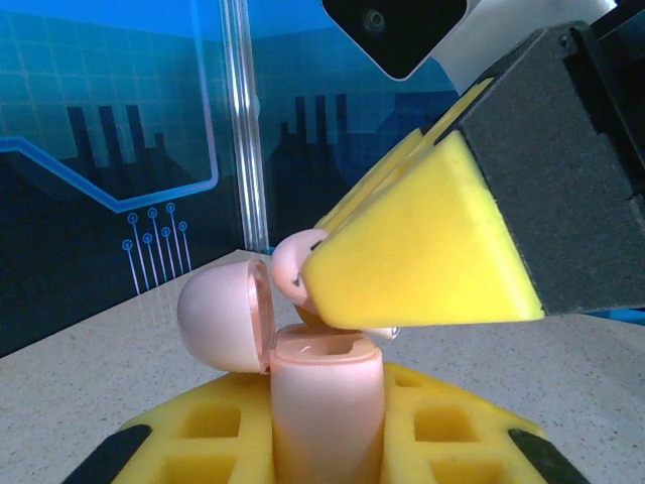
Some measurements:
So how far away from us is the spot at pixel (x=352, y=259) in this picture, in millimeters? About 71 mm.
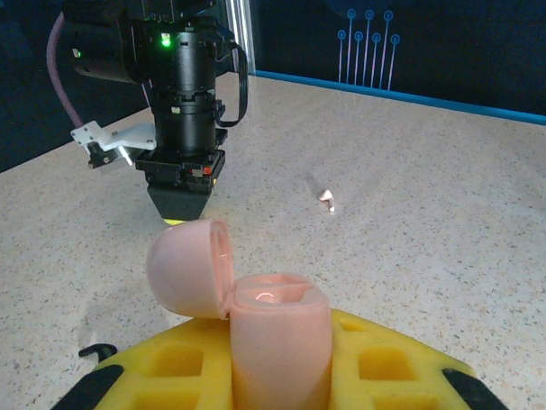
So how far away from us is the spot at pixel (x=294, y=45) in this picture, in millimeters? About 773 mm.
